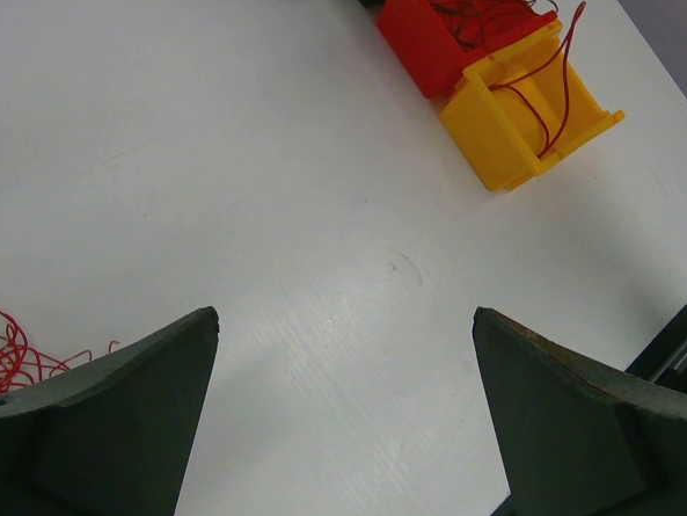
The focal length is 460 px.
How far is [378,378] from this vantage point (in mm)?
399

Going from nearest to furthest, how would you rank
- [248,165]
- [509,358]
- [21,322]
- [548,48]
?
[509,358], [21,322], [248,165], [548,48]

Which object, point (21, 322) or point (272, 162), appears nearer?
point (21, 322)

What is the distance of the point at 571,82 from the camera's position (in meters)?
0.50

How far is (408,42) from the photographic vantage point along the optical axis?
0.46m

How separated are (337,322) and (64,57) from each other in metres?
0.33

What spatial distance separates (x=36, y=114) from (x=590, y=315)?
55.4cm

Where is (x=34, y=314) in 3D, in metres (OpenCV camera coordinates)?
(-0.230, 0.042, 0.337)

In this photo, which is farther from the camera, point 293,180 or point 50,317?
point 293,180

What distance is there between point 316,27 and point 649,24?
19.20 inches

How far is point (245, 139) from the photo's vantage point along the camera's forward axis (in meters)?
0.41

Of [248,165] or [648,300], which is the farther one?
[648,300]

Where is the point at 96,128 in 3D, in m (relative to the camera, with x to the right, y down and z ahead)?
(-0.206, -0.108, 0.381)

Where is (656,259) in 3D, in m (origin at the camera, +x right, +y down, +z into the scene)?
(0.367, 0.001, 0.523)

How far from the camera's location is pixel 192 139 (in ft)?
1.32

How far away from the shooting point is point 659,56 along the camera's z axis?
2.066 ft

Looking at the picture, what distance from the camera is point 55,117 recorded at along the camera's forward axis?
0.37m

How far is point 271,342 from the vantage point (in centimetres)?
38.1

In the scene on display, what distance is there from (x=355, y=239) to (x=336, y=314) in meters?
0.07

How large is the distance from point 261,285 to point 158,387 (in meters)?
0.29

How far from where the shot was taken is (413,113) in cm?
47.4

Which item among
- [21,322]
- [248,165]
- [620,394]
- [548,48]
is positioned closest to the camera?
[620,394]

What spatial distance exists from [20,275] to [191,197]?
0.14 metres
